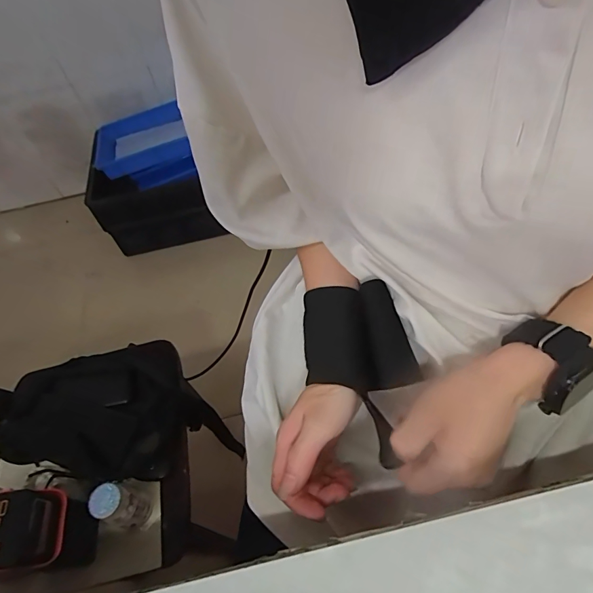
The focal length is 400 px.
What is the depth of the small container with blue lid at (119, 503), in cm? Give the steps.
Opposite edges: (90, 492), (147, 521)
Real span: about 8.4 cm
Span in the image = sqrt((147 - 90)^2 + (521 - 492)^2) = 64 px
Distance from the camera = focal length * real span / span in the image = 400 * 8.4 / 64 = 52.5 cm
